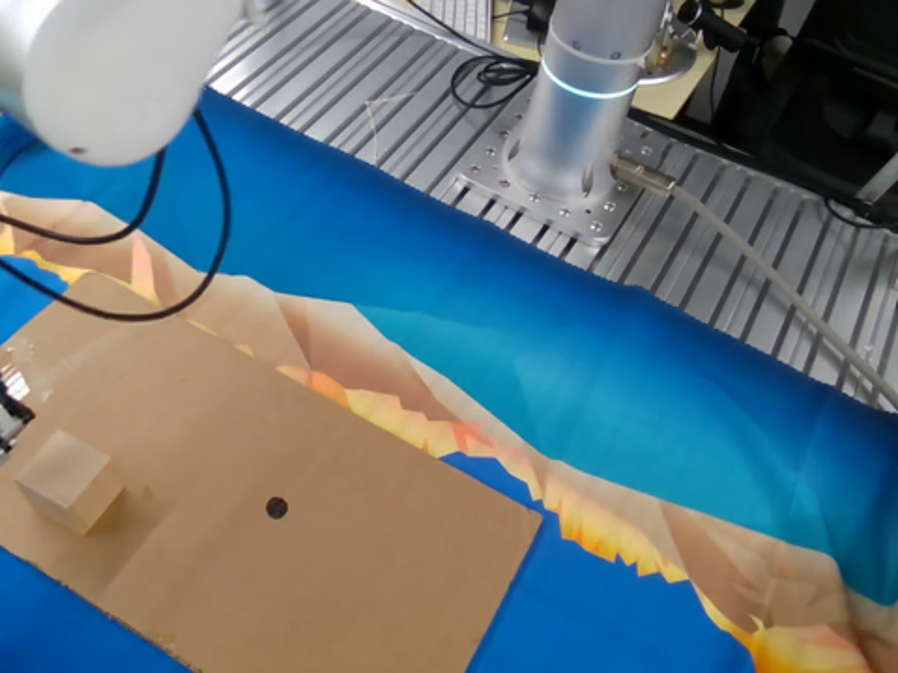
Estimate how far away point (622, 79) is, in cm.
100.3
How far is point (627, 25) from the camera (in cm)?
94.2
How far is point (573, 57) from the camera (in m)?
0.990
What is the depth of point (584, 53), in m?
0.978
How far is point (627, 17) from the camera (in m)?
0.934
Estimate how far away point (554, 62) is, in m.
1.018
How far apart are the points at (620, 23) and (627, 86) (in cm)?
9.5
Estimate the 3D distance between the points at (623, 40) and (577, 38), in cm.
5.3
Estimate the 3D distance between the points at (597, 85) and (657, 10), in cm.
10.4
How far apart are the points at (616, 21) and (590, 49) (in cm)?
4.5
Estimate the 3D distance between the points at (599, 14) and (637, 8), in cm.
4.0
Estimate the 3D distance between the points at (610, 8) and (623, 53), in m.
0.060
